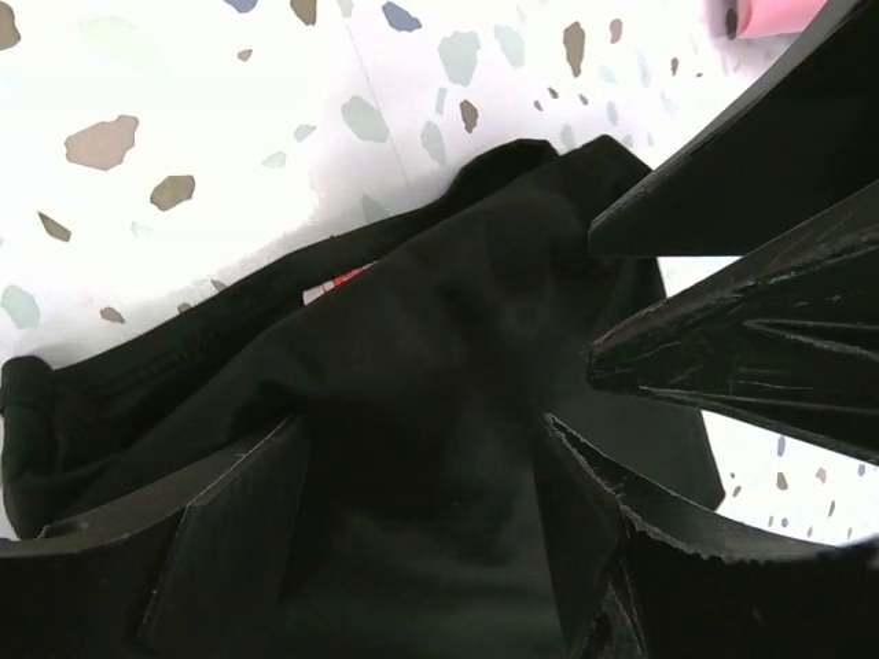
<question>Tell me the gap between the fingertips and the black cloth at (x=422, y=371). [millimeters] Tell me briefly.</question>
<answer>Roughly 30mm.</answer>
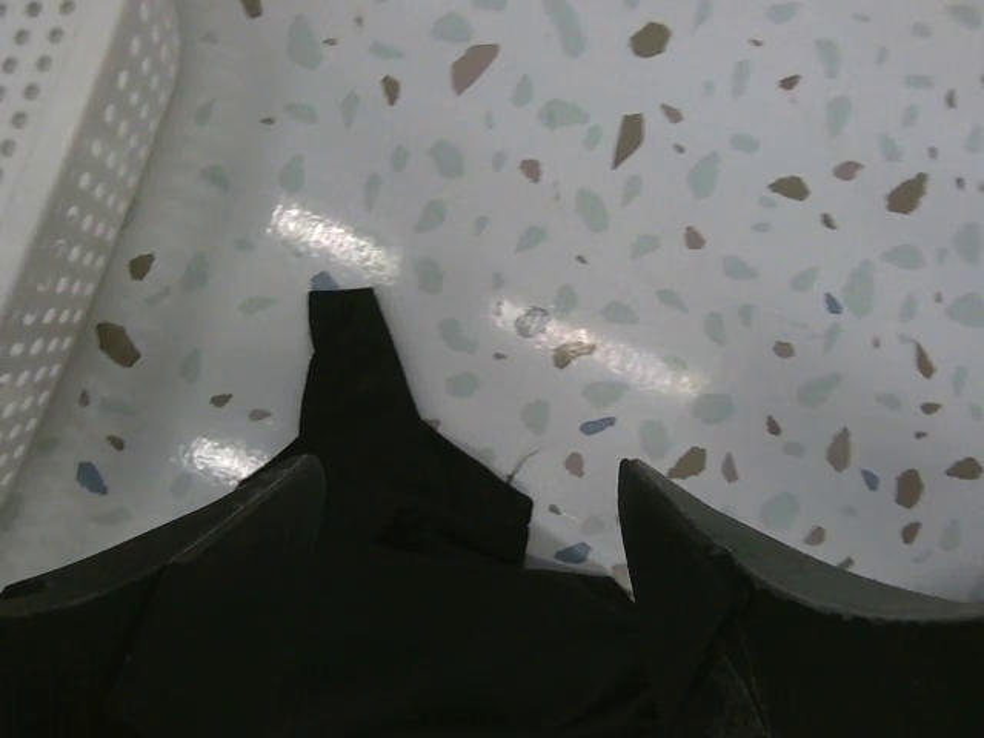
<question>Tell me the gap between the fingertips and the white perforated basket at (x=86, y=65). [millimeters] Tell me briefly.</question>
<answer>Roughly 148mm.</answer>
